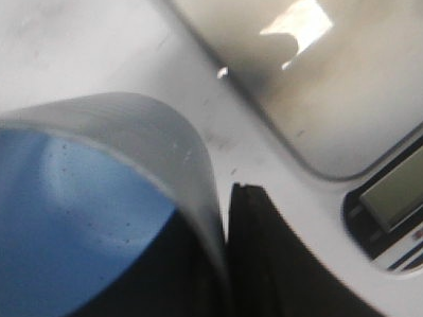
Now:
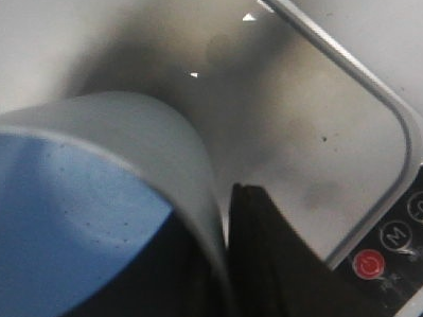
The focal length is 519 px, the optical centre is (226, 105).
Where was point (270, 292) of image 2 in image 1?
on the gripper
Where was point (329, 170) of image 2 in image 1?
out of view
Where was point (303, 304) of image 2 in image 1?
on the gripper
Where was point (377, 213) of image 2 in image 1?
out of view
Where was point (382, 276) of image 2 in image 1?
out of view
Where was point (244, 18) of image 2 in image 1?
out of view
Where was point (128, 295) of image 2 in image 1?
on the gripper
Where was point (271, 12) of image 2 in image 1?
out of view
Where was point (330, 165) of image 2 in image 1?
out of view
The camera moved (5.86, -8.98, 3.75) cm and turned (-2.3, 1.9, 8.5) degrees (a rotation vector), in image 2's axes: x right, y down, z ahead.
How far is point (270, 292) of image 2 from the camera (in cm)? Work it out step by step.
In image 1: it moves with the camera, so can't triangulate
Depth by eye ≈ 7.7 cm
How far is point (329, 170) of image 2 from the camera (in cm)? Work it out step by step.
In image 1: out of view, so can't triangulate
Depth by eye ≈ 17.1 cm
